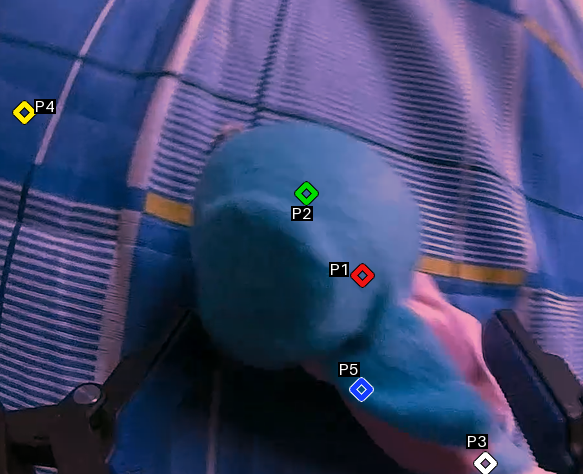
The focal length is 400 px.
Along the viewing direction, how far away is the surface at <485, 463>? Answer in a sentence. I'd say 3.6 in.
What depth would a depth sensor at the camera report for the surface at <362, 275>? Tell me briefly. Close to 3.0 in.
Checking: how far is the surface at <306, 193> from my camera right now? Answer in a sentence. That's 2.9 in.
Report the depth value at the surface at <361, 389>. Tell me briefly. Estimated at 3.5 in.
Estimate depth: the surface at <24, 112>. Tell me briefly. Depth: 4.6 in.
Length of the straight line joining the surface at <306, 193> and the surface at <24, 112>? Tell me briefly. Approximately 4.6 in.
